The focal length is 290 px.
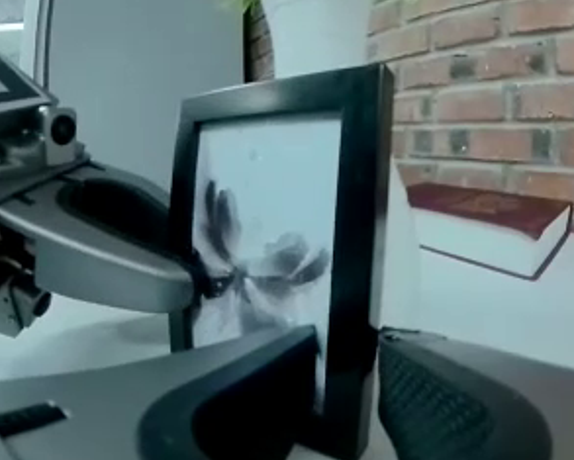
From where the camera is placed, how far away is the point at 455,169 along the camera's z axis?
0.400 m

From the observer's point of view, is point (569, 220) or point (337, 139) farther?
point (569, 220)

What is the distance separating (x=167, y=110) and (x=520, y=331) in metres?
0.783

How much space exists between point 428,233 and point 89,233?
0.953ft

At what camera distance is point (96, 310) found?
0.841 ft

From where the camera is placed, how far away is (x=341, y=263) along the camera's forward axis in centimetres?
11.2

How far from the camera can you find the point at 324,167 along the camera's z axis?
0.103m

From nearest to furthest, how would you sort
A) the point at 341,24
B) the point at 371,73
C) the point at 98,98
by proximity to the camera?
the point at 371,73 < the point at 341,24 < the point at 98,98

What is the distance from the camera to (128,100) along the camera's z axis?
629mm

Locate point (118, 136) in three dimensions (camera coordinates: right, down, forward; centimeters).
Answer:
(-40.2, -20.5, 64.1)

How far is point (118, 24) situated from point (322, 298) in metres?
0.785

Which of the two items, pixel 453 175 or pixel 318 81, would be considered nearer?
pixel 318 81

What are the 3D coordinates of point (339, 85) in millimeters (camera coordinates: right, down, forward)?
(18, -51, 94)

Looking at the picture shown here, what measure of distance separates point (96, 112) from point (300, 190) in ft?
2.309

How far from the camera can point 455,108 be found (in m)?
0.372

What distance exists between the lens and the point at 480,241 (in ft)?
0.777

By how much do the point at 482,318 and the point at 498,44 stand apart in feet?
1.200

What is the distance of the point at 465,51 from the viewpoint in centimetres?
32.8

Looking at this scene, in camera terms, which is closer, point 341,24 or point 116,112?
point 341,24

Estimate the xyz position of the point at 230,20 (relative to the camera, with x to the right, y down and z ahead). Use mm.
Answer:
(-178, -566, 691)

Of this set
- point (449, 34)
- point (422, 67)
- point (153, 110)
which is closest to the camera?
point (449, 34)

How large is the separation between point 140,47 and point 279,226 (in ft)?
2.412

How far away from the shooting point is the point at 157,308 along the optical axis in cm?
13.4
